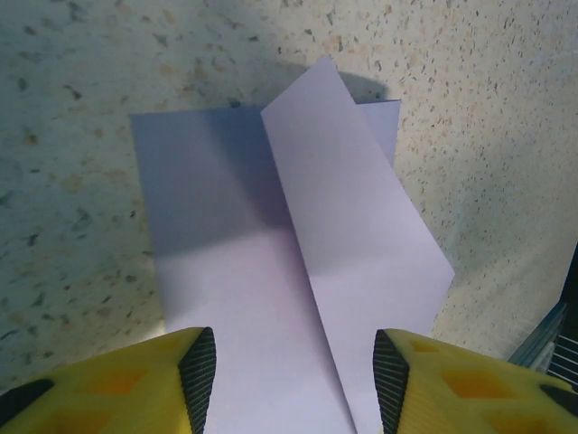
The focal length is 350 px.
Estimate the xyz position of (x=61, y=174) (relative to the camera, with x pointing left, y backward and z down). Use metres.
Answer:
(0.049, -0.075, -0.009)

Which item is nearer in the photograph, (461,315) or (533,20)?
(533,20)

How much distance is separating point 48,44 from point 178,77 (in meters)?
0.026

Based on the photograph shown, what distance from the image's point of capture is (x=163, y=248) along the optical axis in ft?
0.308

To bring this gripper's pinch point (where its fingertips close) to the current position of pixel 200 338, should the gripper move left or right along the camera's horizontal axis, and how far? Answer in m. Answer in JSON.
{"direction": "left", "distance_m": 0.022}

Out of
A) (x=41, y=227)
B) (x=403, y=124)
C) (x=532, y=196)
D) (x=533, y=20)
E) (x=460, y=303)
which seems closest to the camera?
(x=41, y=227)

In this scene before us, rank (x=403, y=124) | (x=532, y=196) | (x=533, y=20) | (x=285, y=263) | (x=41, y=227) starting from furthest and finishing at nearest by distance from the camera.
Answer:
(x=532, y=196) → (x=533, y=20) → (x=403, y=124) → (x=285, y=263) → (x=41, y=227)

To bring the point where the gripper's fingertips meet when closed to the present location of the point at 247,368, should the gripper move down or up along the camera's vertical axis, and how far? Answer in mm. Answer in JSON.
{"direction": "down", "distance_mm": 21}

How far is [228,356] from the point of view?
12.0cm

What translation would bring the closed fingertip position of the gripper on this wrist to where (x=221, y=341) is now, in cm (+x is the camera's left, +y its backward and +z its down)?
(2.3, -2.3, 0.7)

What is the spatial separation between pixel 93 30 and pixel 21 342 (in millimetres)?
69

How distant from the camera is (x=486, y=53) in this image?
0.597 feet

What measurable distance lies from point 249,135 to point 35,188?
5.4 centimetres

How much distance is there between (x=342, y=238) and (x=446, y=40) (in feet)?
0.353

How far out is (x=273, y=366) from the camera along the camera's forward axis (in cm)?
13.6

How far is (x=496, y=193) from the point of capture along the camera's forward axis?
0.243m

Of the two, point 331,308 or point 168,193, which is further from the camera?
point 331,308

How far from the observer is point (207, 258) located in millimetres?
104

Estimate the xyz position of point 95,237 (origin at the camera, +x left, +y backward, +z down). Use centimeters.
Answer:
(4.6, -8.2, 0.5)

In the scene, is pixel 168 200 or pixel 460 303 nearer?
pixel 168 200

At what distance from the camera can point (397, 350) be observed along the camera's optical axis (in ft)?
0.247

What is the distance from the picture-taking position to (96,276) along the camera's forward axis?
84 millimetres

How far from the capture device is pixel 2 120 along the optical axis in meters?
0.066

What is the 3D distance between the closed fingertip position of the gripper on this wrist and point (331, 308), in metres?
0.039

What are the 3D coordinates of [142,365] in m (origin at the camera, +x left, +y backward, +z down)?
(0.029, -0.069, 0.030)

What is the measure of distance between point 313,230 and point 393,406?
54 millimetres

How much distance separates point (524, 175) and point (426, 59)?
7.09 inches
